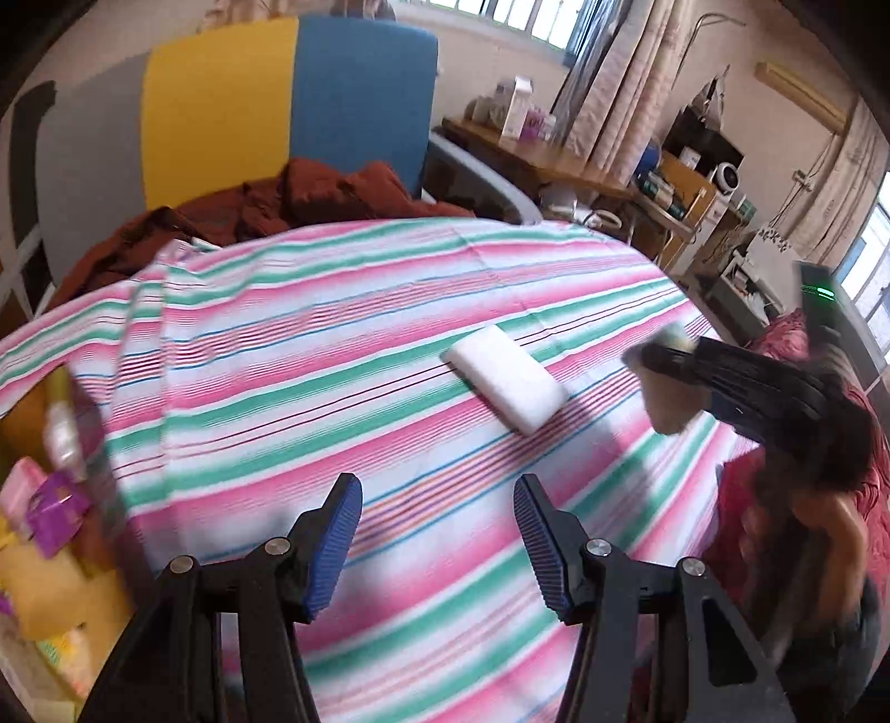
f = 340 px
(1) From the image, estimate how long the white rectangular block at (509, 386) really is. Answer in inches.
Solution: 3.8
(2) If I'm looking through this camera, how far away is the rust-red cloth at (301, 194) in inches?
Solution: 18.8
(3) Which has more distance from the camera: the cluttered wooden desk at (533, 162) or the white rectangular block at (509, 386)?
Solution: cluttered wooden desk
